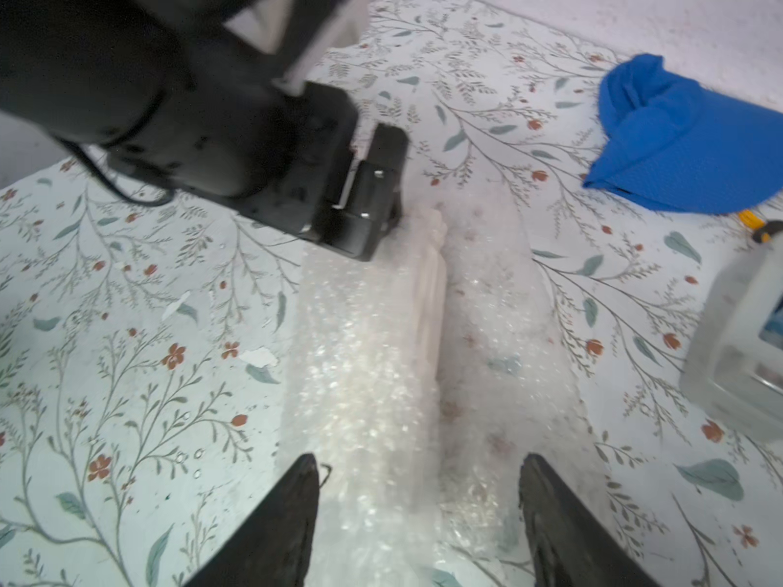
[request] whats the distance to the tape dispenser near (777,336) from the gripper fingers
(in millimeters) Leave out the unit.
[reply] 233
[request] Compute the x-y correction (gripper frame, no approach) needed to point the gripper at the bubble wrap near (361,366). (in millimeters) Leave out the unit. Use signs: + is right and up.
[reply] [-32, -25]
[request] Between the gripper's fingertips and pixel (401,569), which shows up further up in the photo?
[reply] the gripper's fingertips
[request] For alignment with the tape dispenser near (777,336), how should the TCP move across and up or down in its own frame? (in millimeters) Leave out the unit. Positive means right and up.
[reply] [210, -23]
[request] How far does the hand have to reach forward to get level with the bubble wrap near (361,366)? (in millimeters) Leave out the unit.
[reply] 76
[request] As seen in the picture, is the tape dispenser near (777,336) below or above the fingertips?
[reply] above
